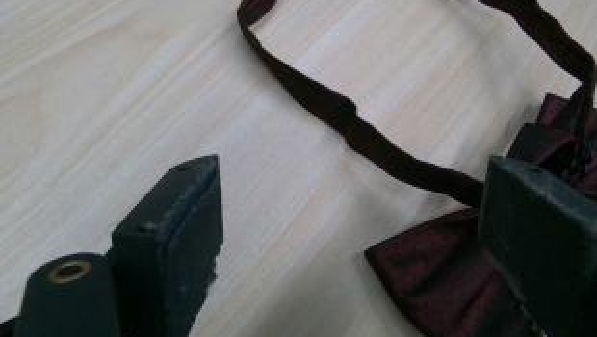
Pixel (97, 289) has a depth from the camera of 64 mm.
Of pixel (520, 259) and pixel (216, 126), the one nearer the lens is pixel (520, 259).
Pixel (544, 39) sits 169 mm from the camera.
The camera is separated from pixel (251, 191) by 152 mm.
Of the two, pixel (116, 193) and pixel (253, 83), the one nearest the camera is pixel (116, 193).
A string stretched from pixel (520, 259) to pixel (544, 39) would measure 126 mm.
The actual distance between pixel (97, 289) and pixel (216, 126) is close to 105 mm.
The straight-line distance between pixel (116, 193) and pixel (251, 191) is 47 mm.
